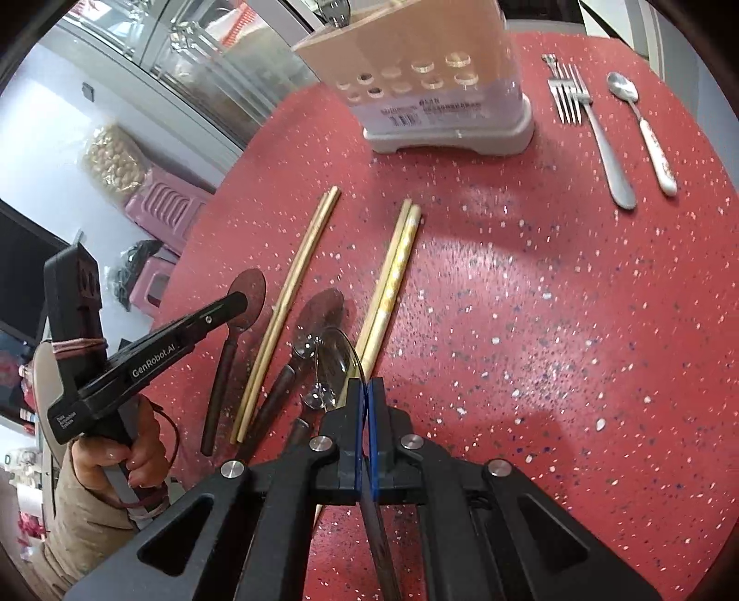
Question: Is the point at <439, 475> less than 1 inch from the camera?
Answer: No

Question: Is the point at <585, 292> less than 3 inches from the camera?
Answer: No

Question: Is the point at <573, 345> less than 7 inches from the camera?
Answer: Yes

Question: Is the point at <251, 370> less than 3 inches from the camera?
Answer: No

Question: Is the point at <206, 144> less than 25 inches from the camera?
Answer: No

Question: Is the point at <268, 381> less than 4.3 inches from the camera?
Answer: No

